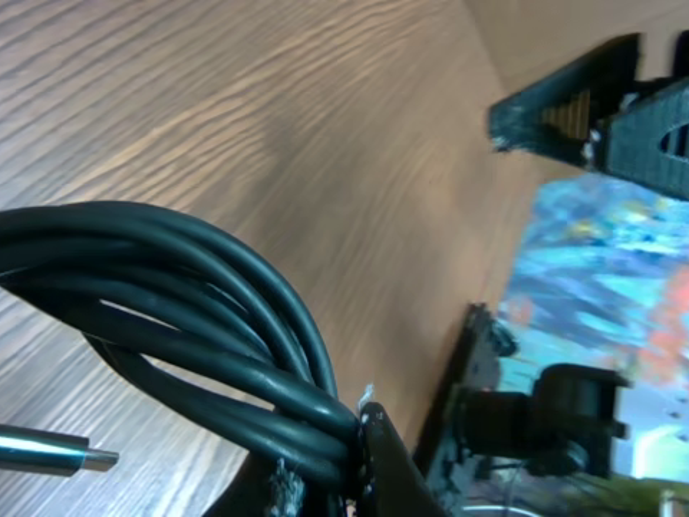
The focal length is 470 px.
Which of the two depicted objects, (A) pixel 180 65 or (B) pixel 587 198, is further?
(B) pixel 587 198

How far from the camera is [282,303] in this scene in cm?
8.3

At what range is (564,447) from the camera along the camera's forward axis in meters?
0.353

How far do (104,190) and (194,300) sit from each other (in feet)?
0.776

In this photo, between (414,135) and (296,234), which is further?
(414,135)

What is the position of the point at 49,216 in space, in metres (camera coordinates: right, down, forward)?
(-0.047, -0.007, 0.073)

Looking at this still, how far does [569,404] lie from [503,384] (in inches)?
7.57

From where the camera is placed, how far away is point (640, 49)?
211 millimetres

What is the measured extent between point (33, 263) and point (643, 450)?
39.9 centimetres

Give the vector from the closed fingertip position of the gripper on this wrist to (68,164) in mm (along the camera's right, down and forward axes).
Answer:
(-156, -88, 169)

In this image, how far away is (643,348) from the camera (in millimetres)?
1027

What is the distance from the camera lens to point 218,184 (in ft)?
1.107

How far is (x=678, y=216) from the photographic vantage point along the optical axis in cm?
83.9

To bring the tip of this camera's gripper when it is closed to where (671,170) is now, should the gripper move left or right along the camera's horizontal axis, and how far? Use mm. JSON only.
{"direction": "right", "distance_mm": 92}

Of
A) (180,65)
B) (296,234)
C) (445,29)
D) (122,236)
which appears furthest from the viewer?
(445,29)

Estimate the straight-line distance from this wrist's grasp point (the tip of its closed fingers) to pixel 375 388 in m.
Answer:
0.346

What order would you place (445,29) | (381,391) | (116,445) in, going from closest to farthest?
(116,445)
(381,391)
(445,29)

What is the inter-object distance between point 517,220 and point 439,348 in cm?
32.7

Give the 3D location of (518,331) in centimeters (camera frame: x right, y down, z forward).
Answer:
(43.5, 18.1, 116.7)

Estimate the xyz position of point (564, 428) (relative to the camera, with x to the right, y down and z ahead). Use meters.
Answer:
(0.171, 0.132, 0.361)

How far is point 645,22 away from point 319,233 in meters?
0.611

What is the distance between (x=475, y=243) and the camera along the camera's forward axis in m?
0.627

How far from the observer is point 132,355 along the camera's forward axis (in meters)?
0.077

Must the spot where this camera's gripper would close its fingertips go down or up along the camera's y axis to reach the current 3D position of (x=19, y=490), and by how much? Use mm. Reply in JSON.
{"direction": "down", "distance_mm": 79}

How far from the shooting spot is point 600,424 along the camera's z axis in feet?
1.162

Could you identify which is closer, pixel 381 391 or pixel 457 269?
pixel 381 391

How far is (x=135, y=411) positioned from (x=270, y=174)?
7.85 inches
